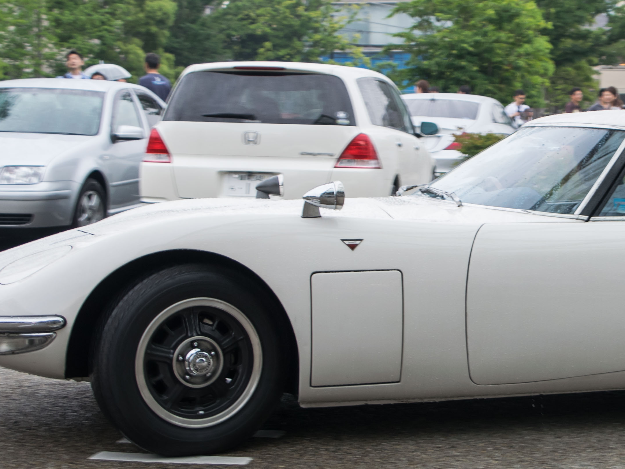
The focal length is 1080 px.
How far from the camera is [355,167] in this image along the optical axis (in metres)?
8.17

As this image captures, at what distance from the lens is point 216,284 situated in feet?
12.7

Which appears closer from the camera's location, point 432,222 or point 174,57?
point 432,222

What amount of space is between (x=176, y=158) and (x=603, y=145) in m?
4.62

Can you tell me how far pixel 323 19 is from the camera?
47419 mm

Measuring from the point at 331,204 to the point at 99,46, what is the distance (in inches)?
1438

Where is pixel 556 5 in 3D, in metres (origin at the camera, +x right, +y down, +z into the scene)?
(8.88, -8.40, 38.63)

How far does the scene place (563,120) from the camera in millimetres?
4801

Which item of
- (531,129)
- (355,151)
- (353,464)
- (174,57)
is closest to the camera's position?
(353,464)

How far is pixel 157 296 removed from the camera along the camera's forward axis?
381 cm

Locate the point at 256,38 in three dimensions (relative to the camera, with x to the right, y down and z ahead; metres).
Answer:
(-3.60, -12.87, 71.84)

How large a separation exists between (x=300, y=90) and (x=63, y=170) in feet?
8.09

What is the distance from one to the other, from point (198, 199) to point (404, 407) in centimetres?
123

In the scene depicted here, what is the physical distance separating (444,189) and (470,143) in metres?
8.11

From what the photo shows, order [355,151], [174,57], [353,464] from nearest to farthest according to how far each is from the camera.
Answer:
[353,464], [355,151], [174,57]

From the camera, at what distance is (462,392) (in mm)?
3974

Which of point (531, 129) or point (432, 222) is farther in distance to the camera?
point (531, 129)

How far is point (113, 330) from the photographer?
3.80 metres

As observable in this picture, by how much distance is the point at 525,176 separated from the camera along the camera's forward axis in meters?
4.42

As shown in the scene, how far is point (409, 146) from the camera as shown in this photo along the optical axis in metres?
9.17

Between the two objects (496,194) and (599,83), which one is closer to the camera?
(496,194)

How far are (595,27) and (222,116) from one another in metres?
39.8

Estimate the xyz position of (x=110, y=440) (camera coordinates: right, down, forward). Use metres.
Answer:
(-0.74, 0.76, 4.21)
